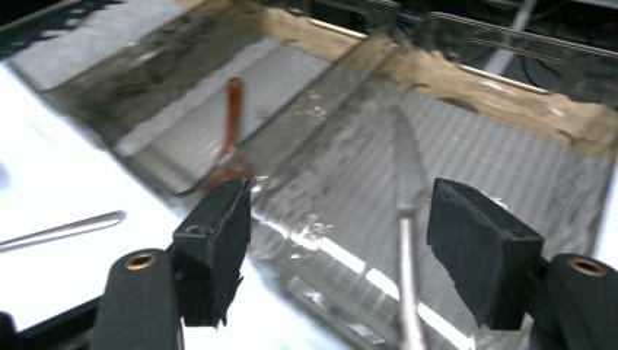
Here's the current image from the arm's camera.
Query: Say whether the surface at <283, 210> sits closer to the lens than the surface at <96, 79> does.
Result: Yes.
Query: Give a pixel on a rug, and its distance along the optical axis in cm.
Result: I don't see any rug in this image.
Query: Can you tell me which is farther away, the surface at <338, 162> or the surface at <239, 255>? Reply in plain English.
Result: Of the surface at <338, 162> and the surface at <239, 255>, the more remote from the camera is the surface at <338, 162>.
